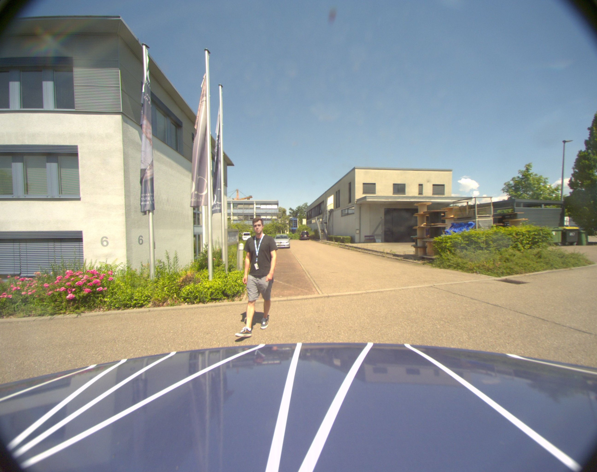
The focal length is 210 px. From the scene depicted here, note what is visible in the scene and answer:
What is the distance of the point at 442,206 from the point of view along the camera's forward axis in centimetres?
2612

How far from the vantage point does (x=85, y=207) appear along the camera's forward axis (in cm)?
790

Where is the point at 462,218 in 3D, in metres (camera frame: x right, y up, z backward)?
(8.10, 0.97, -10.40)

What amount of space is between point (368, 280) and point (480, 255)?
4.99 metres

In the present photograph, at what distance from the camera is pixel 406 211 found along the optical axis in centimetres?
2614

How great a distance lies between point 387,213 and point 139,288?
25.8 metres

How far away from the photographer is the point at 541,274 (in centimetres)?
686

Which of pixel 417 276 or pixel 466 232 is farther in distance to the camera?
pixel 466 232

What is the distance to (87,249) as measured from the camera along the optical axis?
26.3 feet

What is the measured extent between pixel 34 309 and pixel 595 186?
91.6 ft

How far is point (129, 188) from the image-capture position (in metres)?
8.36

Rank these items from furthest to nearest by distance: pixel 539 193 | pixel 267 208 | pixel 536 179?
pixel 267 208 → pixel 536 179 → pixel 539 193

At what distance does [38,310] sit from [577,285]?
532 inches

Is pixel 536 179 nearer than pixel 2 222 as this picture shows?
No

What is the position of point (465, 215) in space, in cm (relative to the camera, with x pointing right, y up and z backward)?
(793, 110, -1002)

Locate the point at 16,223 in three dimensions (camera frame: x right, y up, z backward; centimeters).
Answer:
(-1059, 56, -785)

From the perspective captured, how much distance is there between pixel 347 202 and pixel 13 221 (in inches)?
1052

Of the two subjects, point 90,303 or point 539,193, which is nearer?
point 90,303

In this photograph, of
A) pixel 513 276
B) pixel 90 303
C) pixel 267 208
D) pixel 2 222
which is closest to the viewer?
pixel 90 303

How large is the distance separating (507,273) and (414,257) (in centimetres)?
533

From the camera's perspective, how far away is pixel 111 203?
7.95m

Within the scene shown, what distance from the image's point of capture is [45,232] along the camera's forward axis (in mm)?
7913

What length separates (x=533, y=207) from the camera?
17419 mm
